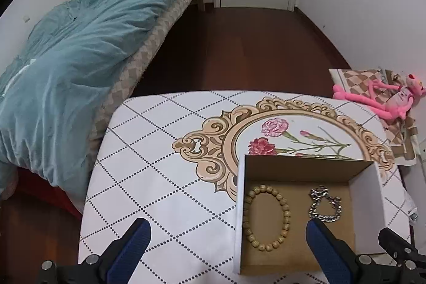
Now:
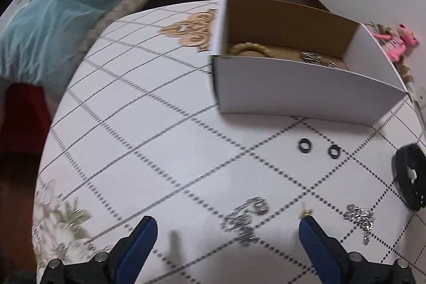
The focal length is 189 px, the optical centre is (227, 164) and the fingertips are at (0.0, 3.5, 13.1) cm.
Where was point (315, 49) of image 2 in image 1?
[325, 180]
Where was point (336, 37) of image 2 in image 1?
[346, 168]
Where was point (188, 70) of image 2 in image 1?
[207, 216]
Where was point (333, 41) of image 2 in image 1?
[342, 171]
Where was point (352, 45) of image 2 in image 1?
[360, 179]
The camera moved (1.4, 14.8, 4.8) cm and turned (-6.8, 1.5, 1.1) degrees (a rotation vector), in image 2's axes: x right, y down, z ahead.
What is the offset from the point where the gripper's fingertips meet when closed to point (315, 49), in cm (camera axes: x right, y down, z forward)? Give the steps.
Match in image 1: (325, 180)
Lens distortion: too large to triangulate
Estimated depth ≈ 20.1 cm
Right of the camera ≈ 11.9 cm
Down from the camera ≈ -15.7 cm
Offset = (right, down, depth) − fingertips = (11.9, -15.7, 20.1) − (0.0, 3.5, 13.1) = (11.9, -19.2, 7.0) cm
Would closing now pinch that exact spot? no
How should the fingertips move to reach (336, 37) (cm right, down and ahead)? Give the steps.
Match in image 1: (346, 168)
Lens distortion: too large to triangulate
Estimated depth ≈ 17.5 cm
Right of the camera ≈ 14.2 cm
Down from the camera ≈ -16.6 cm
Offset = (right, down, depth) − fingertips = (14.2, -16.6, 17.5) − (0.0, 3.5, 13.1) = (14.2, -20.1, 4.4) cm
Would closing now pinch that exact spot? no
